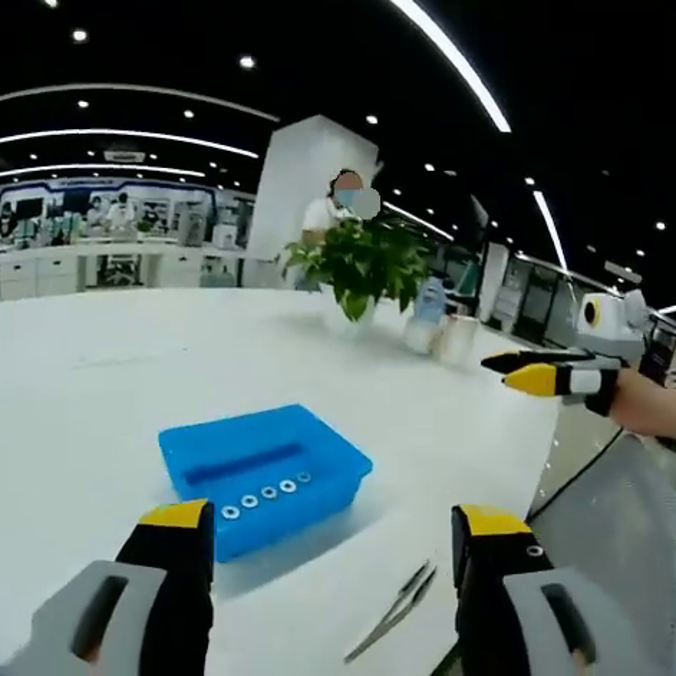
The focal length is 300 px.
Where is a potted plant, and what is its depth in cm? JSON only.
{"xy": [369, 260], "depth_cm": 68.6}
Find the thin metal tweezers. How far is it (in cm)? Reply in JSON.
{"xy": [416, 586], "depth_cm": 19.6}
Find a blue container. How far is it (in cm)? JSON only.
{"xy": [223, 461], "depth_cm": 28.5}
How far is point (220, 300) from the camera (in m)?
0.915
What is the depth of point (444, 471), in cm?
35.9
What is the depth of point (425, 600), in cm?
18.2
